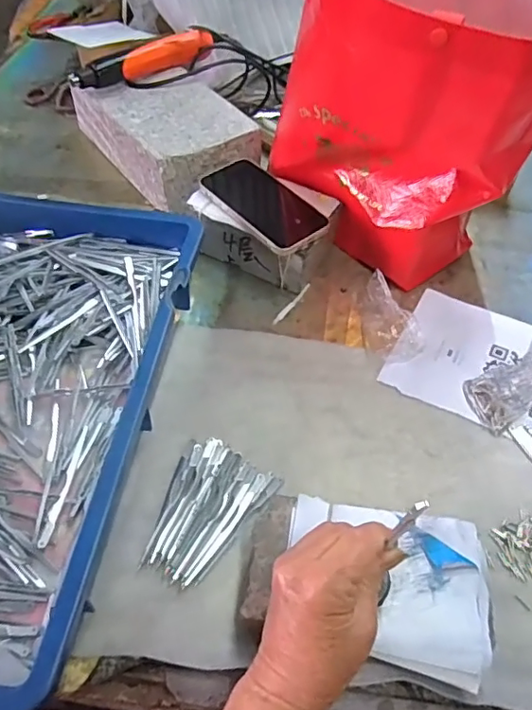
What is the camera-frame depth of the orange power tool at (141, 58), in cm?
69.8
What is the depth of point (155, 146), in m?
0.667
